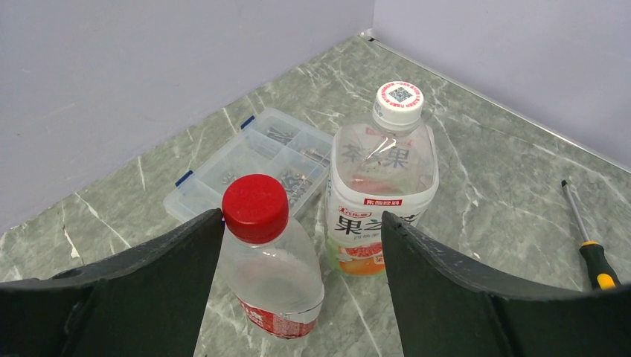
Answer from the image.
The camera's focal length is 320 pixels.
With the compartment box @ (x=245, y=156) as reference, camera depth of the red-labelled bottle @ (x=275, y=286): closer.
depth from camera, the red cap @ (x=255, y=208) vs the compartment box @ (x=245, y=156): closer
With respect to the red cap @ (x=255, y=208), the fingertips show up on the right side of the frame.
To place the red-labelled bottle @ (x=275, y=286) at the white cap @ (x=400, y=100), the robot would have to move it horizontally to the right in the image.
